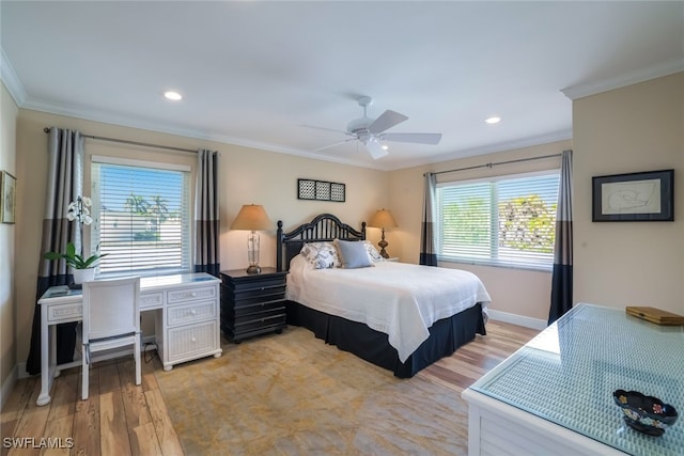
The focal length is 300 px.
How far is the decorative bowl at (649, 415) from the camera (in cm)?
78.6
